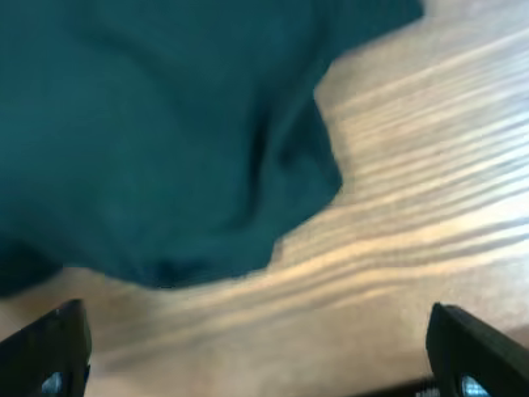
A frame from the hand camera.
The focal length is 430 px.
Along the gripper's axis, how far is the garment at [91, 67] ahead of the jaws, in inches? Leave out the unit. 9.9
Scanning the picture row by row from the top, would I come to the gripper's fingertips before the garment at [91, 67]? no
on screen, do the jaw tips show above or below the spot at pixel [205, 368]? above
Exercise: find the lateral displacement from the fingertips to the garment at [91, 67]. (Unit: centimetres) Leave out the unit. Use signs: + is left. +13.7
